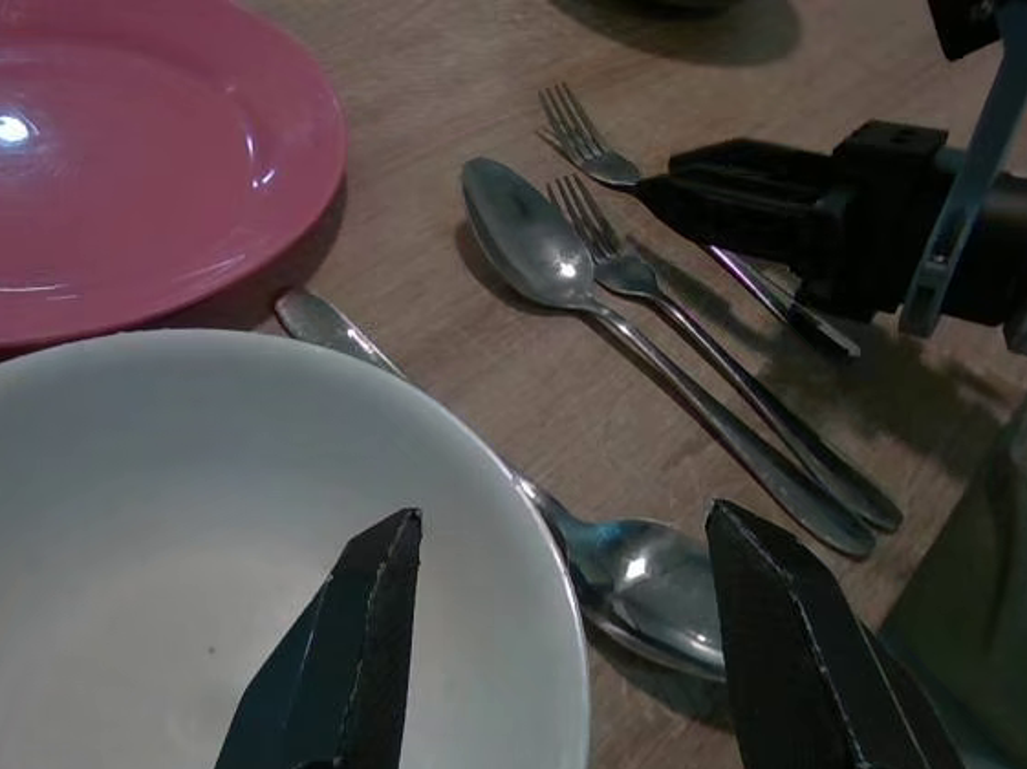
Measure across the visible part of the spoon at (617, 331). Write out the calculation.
Physical size ≈ 18.1 cm
Edges: (464, 175), (818, 537)
Size in the image = √((818 - 464)² + (537 - 175)²) = 506 px
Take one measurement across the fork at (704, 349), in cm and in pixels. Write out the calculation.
Physical size ≈ 18.5 cm
Edges: (547, 186), (875, 526)
Size in the image = √((875 - 547)² + (526 - 186)²) = 472 px
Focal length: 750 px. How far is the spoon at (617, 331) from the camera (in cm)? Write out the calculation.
Distance from the camera = focal length × physical size / size in the image = 750 × 18.1 / 506 = 26.8 cm
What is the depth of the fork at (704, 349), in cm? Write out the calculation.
Distance from the camera = focal length × physical size / size in the image = 750 × 18.5 / 472 = 29.4 cm
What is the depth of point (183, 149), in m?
0.269
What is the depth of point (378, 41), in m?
0.348
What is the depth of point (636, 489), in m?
0.241
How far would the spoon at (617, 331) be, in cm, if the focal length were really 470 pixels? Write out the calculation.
Distance from the camera = focal length × physical size / size in the image = 470 × 18.1 / 506 = 16.8 cm
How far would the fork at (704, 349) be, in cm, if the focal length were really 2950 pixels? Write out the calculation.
Distance from the camera = focal length × physical size / size in the image = 2950 × 18.5 / 472 = 115.6 cm
